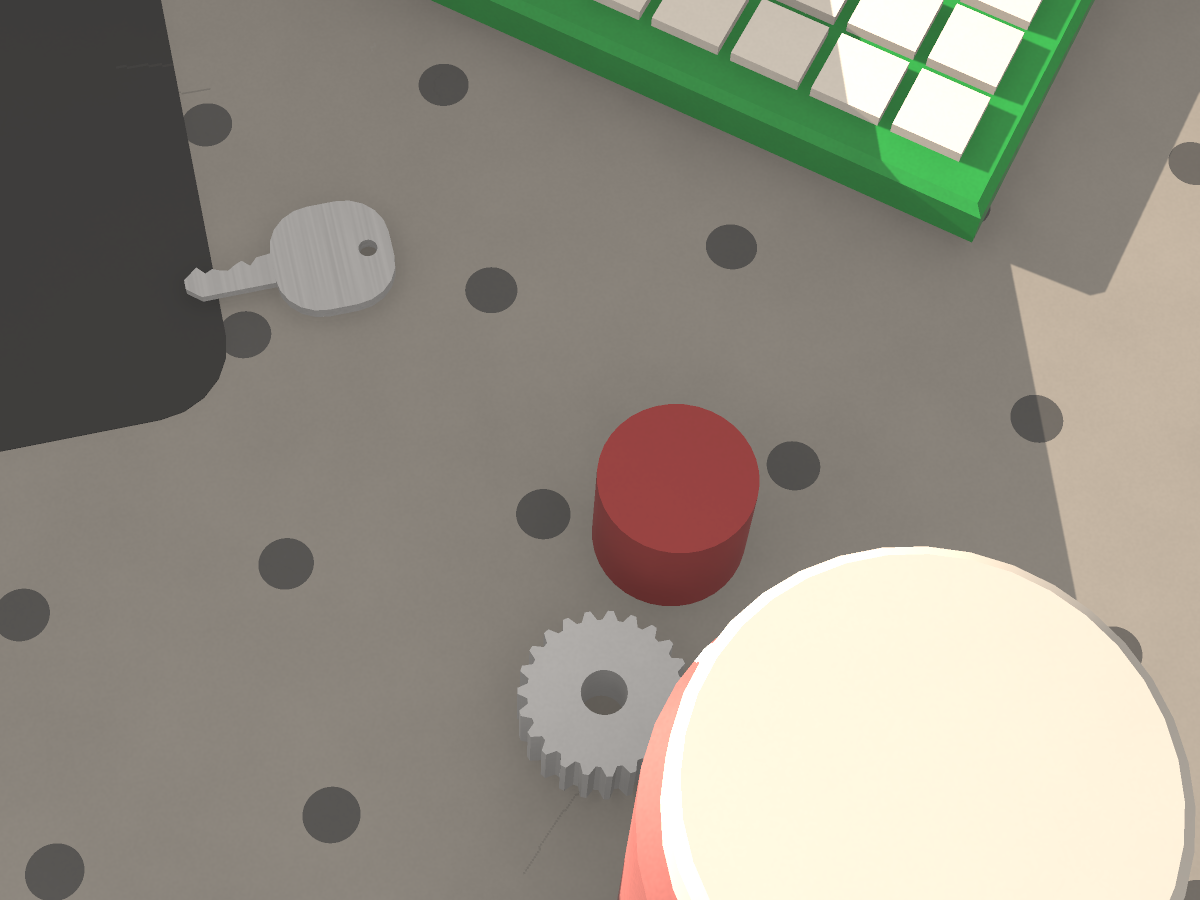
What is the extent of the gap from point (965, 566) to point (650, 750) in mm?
53

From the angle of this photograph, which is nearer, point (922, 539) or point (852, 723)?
point (852, 723)

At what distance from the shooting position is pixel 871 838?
0.310 meters

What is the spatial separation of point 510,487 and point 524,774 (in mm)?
60

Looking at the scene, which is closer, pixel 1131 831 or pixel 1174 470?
pixel 1131 831

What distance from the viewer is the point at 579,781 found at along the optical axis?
0.434 meters

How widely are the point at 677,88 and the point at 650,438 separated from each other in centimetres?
9.4

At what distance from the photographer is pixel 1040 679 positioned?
1.051 ft

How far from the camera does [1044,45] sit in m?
0.497

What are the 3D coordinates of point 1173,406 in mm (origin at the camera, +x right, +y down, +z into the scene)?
(120, -9, 477)

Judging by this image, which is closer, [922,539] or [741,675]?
[741,675]

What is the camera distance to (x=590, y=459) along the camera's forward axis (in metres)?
0.468

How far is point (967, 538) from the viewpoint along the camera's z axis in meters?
0.463

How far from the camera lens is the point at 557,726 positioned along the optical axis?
1.403ft

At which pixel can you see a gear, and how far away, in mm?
(586,675), 432 mm

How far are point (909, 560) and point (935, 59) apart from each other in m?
0.194

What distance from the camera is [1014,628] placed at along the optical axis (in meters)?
0.323

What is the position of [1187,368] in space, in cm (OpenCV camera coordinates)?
(12.4, -1.7, 48.1)
